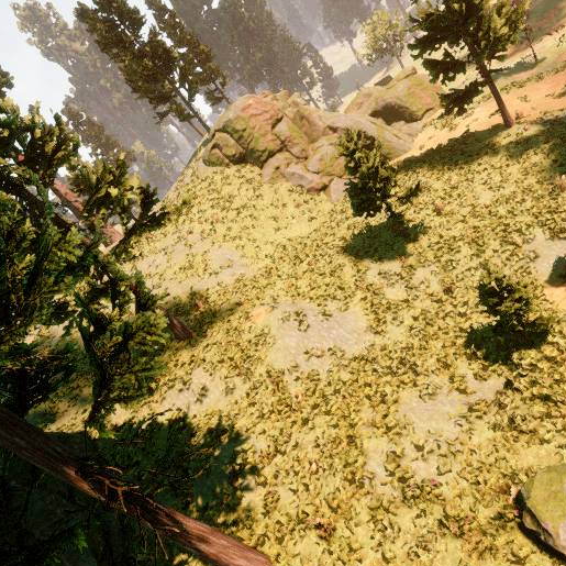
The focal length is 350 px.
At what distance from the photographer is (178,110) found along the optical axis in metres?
42.9

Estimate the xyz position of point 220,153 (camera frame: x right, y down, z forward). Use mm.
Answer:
(-5169, -10850, 31116)

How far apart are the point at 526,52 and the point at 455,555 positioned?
45.1 meters

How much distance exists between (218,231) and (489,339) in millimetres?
21517

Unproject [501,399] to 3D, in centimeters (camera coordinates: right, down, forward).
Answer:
(659, 351, 990)

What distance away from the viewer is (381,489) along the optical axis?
907cm

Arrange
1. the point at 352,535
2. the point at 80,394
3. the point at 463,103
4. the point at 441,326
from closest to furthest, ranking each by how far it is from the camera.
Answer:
the point at 352,535 → the point at 441,326 → the point at 80,394 → the point at 463,103

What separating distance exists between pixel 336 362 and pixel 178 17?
88405 millimetres

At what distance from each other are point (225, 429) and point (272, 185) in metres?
21.6

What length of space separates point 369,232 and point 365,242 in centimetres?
102

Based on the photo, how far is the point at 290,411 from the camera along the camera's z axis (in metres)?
12.7

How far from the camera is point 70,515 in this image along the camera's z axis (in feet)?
34.4

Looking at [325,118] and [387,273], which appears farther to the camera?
[325,118]

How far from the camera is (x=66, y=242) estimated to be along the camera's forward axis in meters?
6.50

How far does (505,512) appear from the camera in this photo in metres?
7.15

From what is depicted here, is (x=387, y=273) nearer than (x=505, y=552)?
No

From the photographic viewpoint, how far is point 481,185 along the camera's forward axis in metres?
19.2

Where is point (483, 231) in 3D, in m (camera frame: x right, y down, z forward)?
(9.69, -2.46, 16.54)

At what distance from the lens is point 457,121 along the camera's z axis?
98.2 feet

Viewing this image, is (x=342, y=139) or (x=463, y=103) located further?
(x=463, y=103)

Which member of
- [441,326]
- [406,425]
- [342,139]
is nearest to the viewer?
[406,425]

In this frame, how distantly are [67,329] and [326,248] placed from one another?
1372cm

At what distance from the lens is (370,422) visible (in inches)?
426
